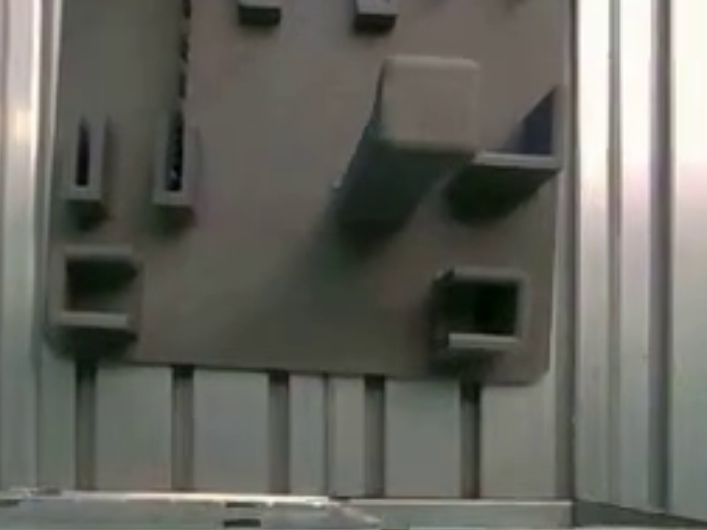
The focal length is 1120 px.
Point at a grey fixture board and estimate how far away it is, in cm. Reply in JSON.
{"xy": [312, 107], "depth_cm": 45.1}
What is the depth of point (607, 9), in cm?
46.3
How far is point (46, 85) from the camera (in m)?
0.46
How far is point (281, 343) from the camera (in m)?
0.45
